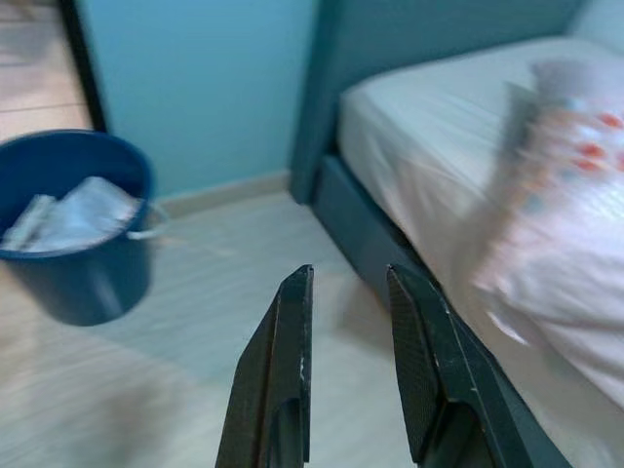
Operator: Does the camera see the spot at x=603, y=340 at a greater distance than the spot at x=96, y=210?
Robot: No.
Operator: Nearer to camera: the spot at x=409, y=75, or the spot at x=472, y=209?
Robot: The spot at x=472, y=209 sits closer.
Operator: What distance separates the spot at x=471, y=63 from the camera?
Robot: 95.4 centimetres.
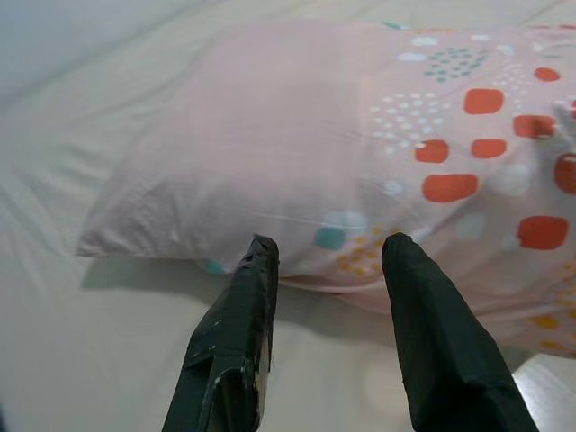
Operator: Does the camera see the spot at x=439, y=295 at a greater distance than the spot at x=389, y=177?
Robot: No.
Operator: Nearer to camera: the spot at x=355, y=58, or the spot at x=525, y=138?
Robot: The spot at x=525, y=138 sits closer.
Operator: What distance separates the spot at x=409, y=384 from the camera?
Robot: 7.6 centimetres.
